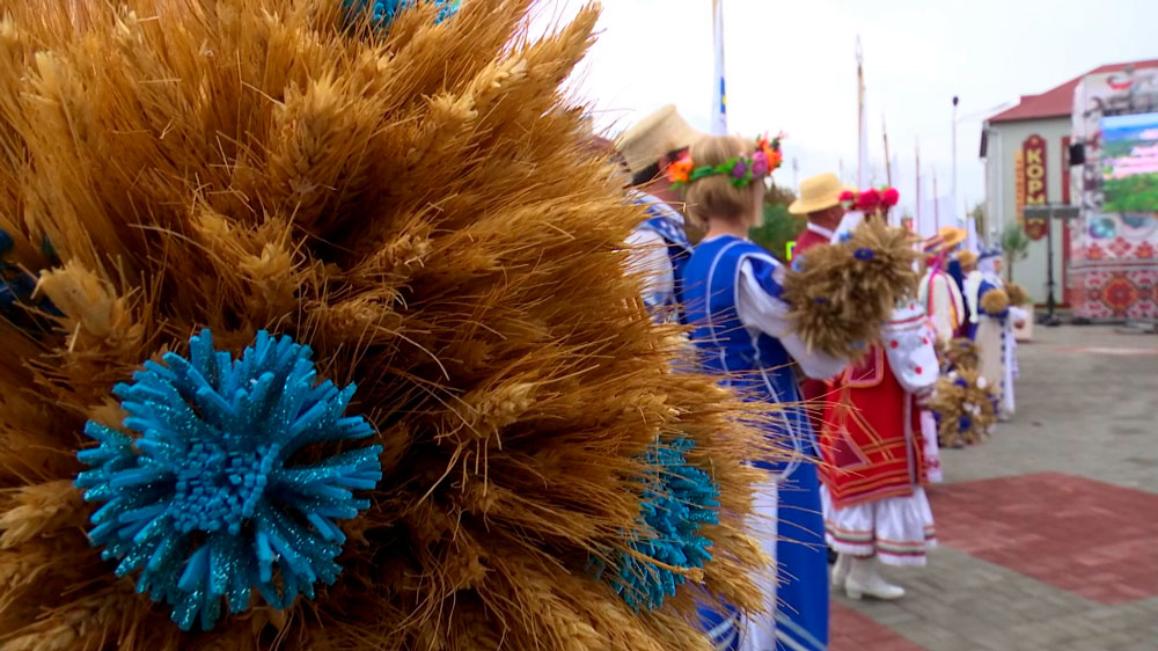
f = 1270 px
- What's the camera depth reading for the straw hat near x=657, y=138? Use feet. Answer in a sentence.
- It's roughly 11 ft from the lens.
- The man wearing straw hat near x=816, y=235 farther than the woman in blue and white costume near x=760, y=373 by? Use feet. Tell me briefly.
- 6 ft behind.
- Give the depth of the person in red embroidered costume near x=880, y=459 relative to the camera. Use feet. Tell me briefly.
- 15 ft.
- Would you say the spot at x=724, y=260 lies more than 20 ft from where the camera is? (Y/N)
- N
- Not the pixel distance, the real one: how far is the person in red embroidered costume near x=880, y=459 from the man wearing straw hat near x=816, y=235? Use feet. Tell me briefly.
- Estimated: 3 ft.
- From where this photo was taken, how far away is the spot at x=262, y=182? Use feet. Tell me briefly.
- Roughly 6 ft from the viewpoint.
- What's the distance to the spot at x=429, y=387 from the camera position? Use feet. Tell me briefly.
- 6 ft, roughly.
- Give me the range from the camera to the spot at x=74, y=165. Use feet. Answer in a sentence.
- The depth is 6 ft.
